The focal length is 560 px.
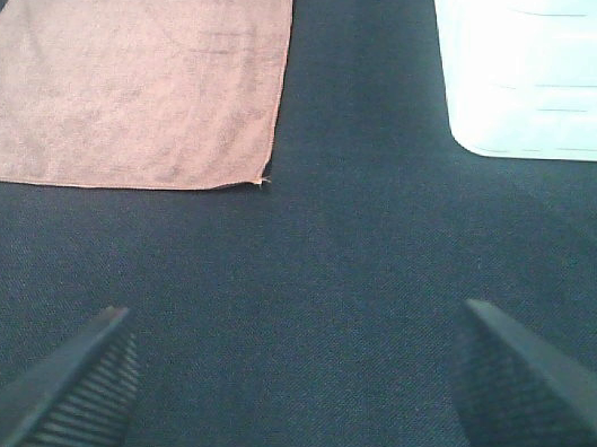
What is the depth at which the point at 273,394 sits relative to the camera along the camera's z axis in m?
0.368

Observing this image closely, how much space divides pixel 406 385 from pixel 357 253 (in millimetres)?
104

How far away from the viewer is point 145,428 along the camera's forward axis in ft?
1.169

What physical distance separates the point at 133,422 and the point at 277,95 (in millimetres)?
315

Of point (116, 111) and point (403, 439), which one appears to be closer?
point (403, 439)

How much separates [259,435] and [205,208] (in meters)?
0.183

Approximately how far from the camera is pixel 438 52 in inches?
22.44

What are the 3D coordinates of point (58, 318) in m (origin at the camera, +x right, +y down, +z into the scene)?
(-0.169, 0.067, 0.401)

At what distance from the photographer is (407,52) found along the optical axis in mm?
571

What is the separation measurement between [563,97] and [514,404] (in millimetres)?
384

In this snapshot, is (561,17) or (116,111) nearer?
(561,17)

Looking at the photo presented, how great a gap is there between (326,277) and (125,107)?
0.853 feet

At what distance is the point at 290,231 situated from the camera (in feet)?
1.451

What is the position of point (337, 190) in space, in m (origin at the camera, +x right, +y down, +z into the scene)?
(0.033, -0.028, 0.467)

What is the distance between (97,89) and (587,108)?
0.430 m

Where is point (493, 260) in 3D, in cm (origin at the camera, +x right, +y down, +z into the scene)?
(14.5, 2.7, 42.6)

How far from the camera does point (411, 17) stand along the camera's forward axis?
1.992ft

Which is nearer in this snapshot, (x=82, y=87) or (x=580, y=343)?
(x=580, y=343)

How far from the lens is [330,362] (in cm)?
38.0

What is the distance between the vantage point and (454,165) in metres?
0.481

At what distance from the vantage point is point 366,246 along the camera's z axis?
43.3 centimetres
